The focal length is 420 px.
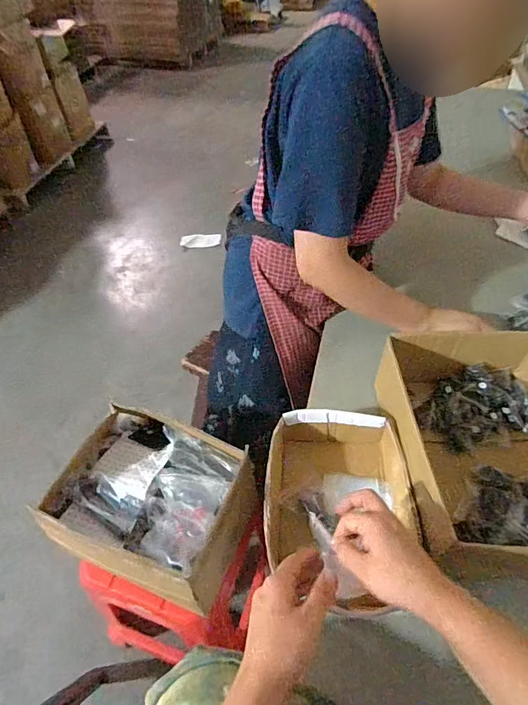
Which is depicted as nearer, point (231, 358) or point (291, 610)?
point (291, 610)

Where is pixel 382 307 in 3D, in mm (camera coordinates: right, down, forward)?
(217, -83, 774)

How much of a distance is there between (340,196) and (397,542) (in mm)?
506

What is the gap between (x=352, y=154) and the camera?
25.26 inches

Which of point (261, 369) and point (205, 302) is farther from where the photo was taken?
point (205, 302)

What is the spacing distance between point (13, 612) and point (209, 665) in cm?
130.3

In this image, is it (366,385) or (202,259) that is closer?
(366,385)

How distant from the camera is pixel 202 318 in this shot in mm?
2359

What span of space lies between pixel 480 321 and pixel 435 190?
0.318 m

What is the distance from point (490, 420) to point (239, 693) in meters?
0.529

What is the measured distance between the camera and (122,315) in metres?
2.382

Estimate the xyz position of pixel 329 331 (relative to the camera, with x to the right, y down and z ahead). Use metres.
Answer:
(0.129, -0.041, 0.836)

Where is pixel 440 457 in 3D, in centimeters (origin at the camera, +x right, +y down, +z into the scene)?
(26.8, 16.0, 64.4)

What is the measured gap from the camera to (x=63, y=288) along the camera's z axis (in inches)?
100.97

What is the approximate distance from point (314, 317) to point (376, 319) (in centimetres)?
12.8

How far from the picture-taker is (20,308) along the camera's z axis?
2559mm

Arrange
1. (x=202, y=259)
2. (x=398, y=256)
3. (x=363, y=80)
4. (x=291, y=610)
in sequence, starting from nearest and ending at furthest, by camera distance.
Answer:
(x=291, y=610), (x=363, y=80), (x=398, y=256), (x=202, y=259)

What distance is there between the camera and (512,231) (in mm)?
1041

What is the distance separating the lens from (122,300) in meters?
2.425

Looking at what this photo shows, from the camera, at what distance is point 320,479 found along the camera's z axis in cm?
63.2

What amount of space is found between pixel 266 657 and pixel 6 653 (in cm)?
141.0

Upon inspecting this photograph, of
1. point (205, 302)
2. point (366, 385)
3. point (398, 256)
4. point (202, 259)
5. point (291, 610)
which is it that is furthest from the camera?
point (202, 259)

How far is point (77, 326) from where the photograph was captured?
259.9 cm
